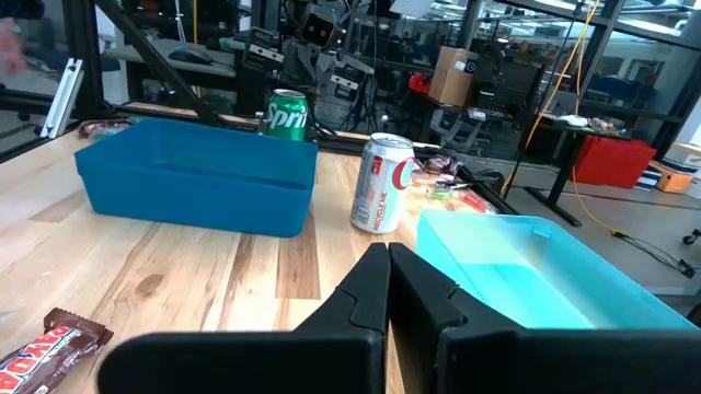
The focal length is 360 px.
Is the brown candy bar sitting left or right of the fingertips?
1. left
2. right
1

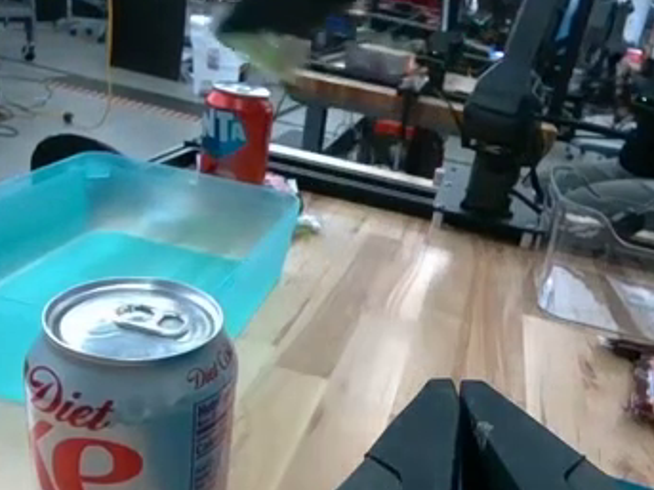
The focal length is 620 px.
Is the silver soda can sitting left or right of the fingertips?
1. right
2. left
2

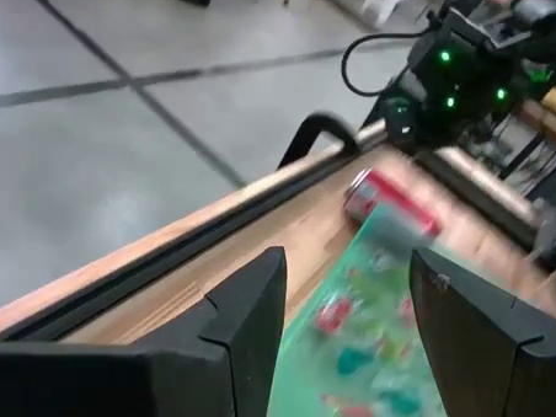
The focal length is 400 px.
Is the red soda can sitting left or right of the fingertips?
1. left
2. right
2

